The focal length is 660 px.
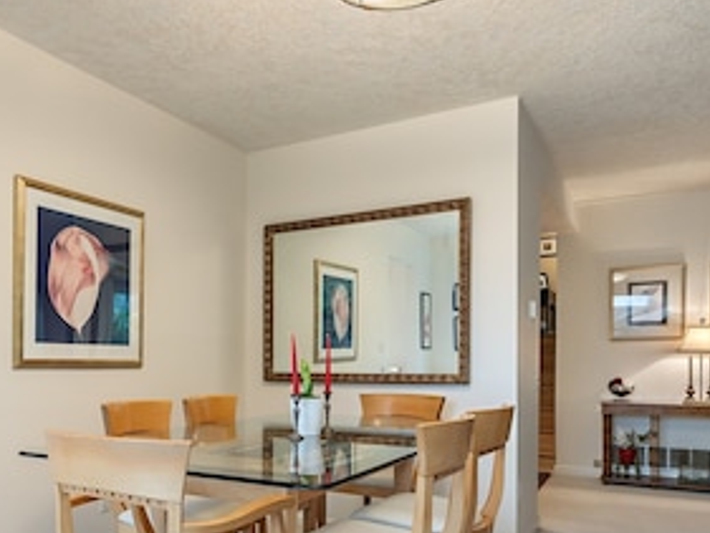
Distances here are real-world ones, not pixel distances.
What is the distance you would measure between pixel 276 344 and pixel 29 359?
1.92 meters

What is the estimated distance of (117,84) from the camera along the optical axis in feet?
11.2

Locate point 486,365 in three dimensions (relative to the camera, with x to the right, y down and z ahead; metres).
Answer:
(0.70, 0.58, 3.91)

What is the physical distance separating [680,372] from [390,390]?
3410mm

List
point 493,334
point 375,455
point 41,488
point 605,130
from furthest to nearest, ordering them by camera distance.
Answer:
point 605,130 > point 493,334 > point 41,488 > point 375,455

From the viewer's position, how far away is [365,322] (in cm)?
427

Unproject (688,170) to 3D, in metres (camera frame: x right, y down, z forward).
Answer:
(2.43, -0.66, 5.88)

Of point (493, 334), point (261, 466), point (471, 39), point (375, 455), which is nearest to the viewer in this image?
point (261, 466)

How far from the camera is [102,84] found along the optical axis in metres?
3.36

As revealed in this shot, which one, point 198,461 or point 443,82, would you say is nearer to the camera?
point 198,461

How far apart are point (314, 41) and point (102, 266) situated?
146 cm

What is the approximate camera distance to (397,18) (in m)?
3.06

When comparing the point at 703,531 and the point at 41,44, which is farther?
the point at 703,531

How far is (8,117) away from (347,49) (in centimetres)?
158

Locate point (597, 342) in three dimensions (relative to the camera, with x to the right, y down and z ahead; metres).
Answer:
(2.13, 0.75, 6.64)

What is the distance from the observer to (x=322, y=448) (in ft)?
7.49

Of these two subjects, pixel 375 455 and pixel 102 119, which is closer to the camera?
pixel 375 455

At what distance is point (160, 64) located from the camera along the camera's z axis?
3.26m

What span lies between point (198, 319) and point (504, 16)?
7.31ft

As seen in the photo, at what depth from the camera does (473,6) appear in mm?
3039

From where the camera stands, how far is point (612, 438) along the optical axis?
6.30 m

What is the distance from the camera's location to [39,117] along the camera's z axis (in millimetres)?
2949

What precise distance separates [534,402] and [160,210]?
2602 mm
